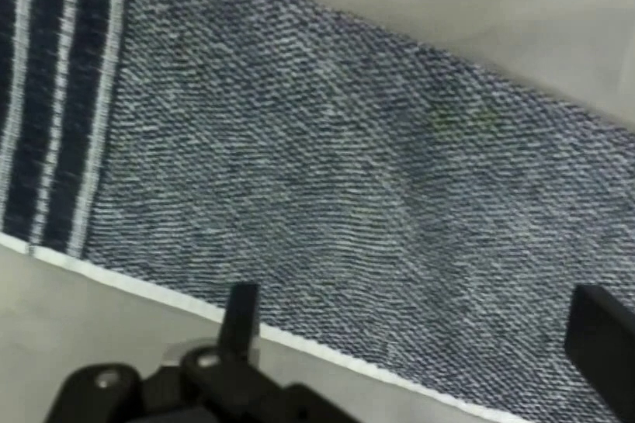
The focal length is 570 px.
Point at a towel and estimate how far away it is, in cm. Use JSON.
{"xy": [349, 176], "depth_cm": 26.9}
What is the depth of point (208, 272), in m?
0.294
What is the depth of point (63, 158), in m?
0.278
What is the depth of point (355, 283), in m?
0.289
